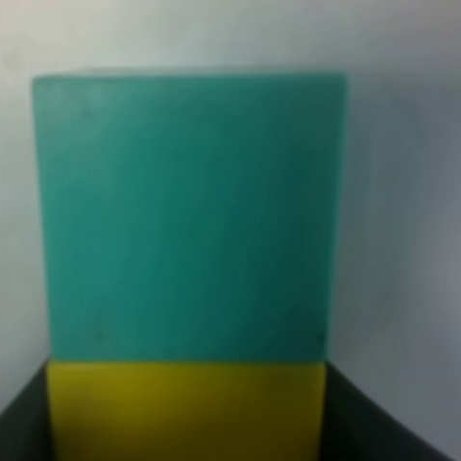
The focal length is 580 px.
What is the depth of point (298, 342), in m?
0.097
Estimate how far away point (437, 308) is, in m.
0.127
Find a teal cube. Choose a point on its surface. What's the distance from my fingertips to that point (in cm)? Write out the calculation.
Where the fingertips would meet: pixel (168, 377), depth ≈ 12.0 cm
Teal cube: pixel (189, 186), depth ≈ 8.8 cm
Forward = object depth - fingertip depth = 8.8 - 12.0 = -3.2 cm
Right of the fingertips ≈ 0.2 cm
Down from the fingertips ≈ -3.7 cm
Straight-line distance = sqrt(forward^2 + right^2 + down^2) = sqrt((-3.2)^2 + 0.2^2 + (-3.7)^2) = 4.9 cm
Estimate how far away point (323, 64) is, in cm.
11.2
